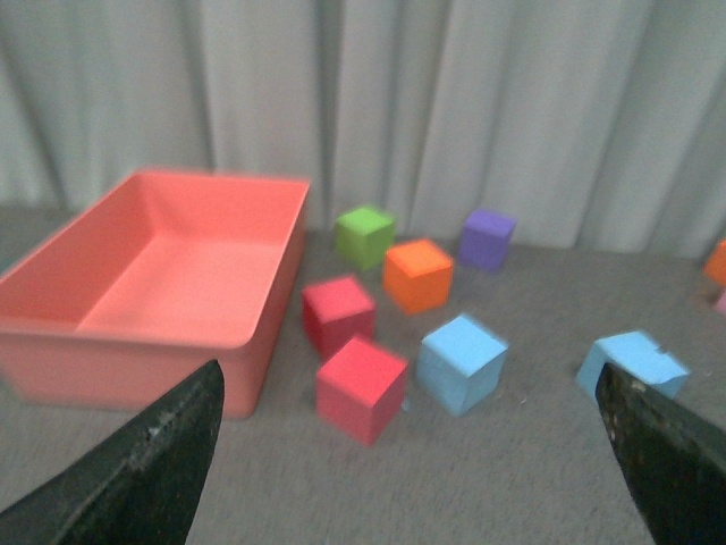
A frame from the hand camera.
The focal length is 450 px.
**Question:** After swapping the red foam cube @ x=338, y=309 with the resting blue block @ x=631, y=351, is the red foam cube @ x=338, y=309 on the left or right side of the resting blue block @ x=631, y=351, as seen by the camera?
[A] right [B] left
**Answer:** [A] right

**Question:** To get the red foam cube @ x=338, y=309 sliding away from the resting blue block @ x=631, y=351, which side of it do I hit, left or right, camera view?
[A] left [B] right
**Answer:** [B] right

